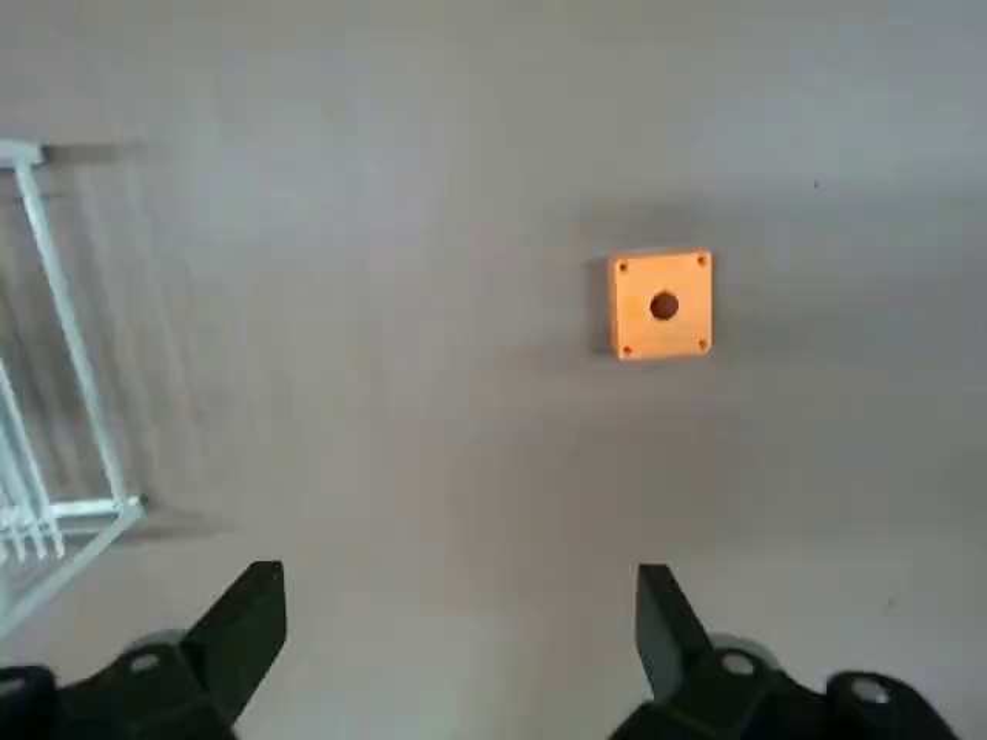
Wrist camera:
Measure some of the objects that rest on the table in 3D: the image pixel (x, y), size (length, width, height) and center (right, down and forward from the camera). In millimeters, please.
orange square box: [660, 302], [78, 77, 28], [127, -52, 466] mm

